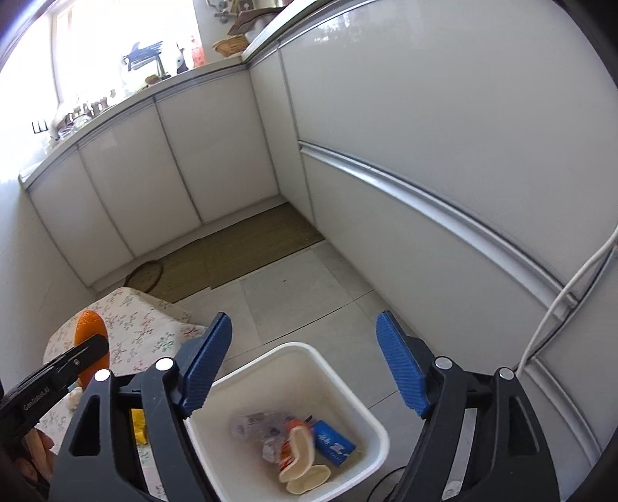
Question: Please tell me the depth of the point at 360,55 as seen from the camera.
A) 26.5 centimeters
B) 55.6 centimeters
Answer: A)

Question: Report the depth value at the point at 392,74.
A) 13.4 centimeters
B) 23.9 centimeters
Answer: B)

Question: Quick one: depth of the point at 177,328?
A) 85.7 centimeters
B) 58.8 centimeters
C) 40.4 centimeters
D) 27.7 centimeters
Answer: C)

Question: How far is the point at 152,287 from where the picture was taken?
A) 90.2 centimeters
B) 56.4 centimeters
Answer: A)

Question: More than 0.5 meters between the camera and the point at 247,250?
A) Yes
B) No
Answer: A)

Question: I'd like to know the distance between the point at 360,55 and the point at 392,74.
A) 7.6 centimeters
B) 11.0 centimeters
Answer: A)

